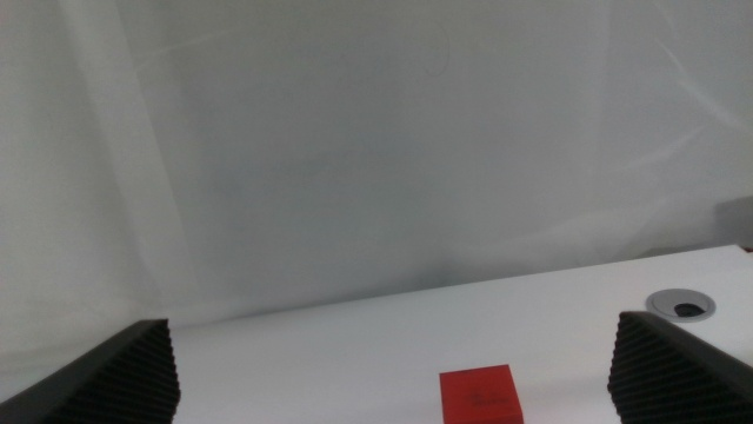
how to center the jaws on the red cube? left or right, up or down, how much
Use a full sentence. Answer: The gripper is lined up with the red cube once it moves 6.1 cm right and 16.8 cm down.
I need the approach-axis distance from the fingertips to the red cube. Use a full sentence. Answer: Along the gripper's pointing direction, the red cube lies ahead of the fingertips by 19.3 cm.
